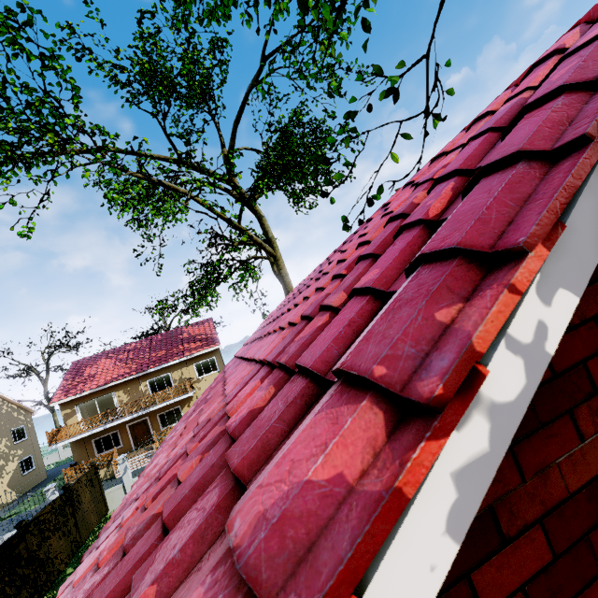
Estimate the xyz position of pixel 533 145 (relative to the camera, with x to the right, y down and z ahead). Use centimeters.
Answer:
(81, -53, 103)

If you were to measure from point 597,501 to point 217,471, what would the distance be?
159 centimetres

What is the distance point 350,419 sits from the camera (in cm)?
73

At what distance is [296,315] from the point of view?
3.09 m

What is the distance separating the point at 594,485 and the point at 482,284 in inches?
36.1

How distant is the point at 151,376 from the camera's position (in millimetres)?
26016

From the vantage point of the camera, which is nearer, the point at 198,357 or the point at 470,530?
the point at 470,530

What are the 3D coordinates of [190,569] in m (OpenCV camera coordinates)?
(-0.37, 0.92, 1.01)

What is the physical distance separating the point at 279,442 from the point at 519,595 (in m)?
0.86

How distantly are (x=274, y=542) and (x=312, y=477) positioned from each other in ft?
0.47

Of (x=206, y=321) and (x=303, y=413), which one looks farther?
(x=206, y=321)

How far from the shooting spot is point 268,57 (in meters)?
21.7

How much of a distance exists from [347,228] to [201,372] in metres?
24.7

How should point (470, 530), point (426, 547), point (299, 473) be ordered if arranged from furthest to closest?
point (470, 530), point (299, 473), point (426, 547)

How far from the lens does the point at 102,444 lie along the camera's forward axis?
956 inches

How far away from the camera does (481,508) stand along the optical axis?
36.8 inches

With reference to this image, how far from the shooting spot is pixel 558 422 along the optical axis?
3.49 ft

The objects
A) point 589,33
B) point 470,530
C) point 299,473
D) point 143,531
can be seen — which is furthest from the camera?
point 143,531

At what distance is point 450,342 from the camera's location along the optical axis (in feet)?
2.36

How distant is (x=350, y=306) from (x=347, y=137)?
498cm

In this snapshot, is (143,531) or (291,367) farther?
(143,531)

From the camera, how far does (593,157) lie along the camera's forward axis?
0.89 m

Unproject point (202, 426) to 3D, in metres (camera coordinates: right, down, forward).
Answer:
(-1.02, 1.34, 3.14)
